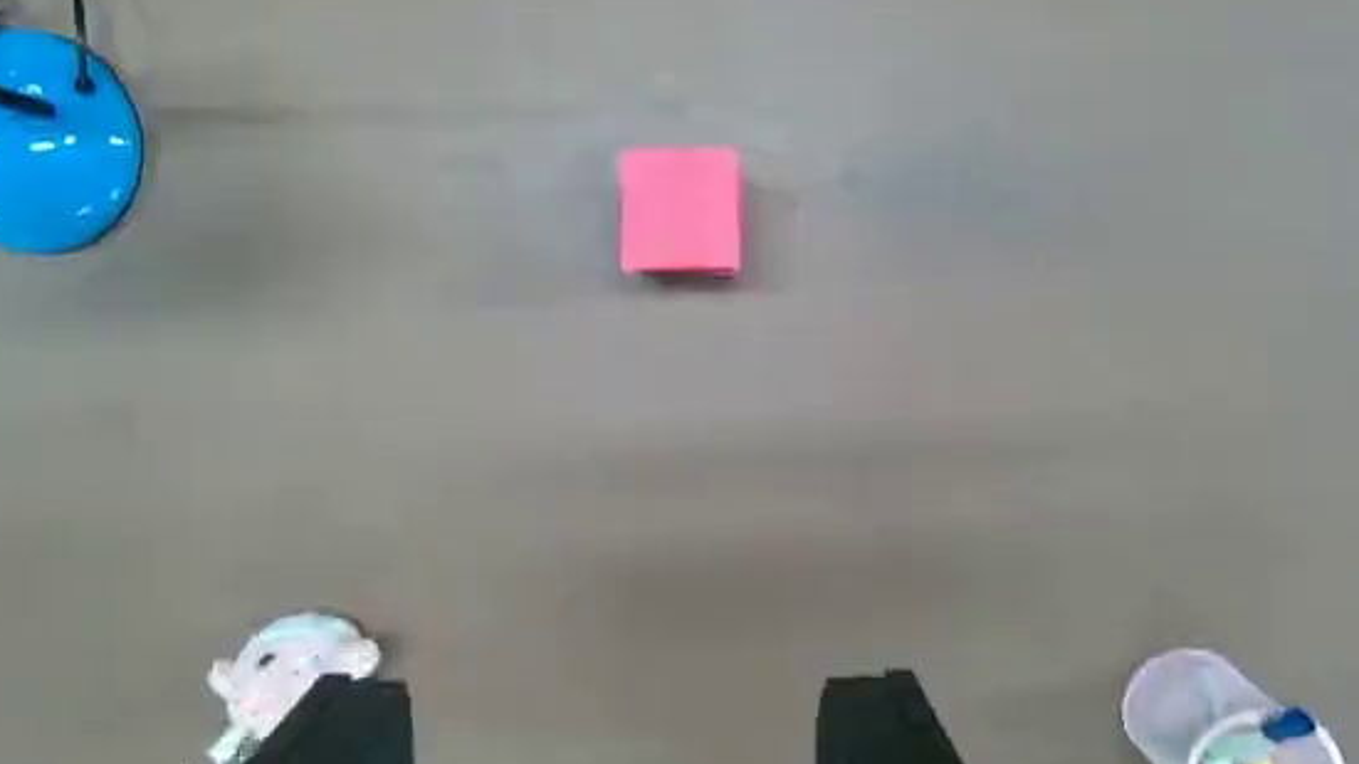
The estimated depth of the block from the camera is 0.481 meters.
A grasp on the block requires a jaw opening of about 0.059 meters.
